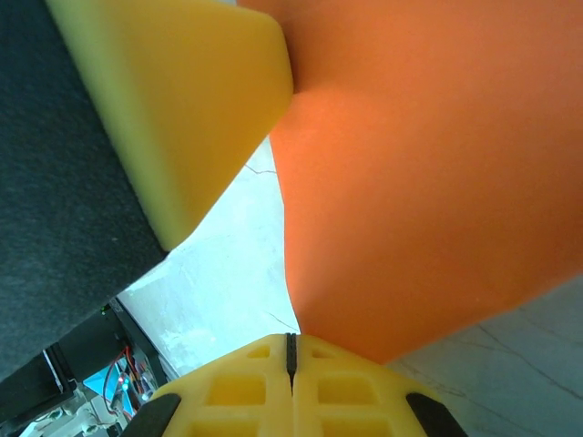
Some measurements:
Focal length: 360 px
- What's the depth to point column 407, row 158, in centimetres? Don't use digits.
- Six centimetres
- What's the depth to point column 270, row 292, in centimetres? Don't use digits.
- Eleven centimetres
- What's the depth to point column 299, row 137, in centimetres? Don't use digits.
- Seven centimetres
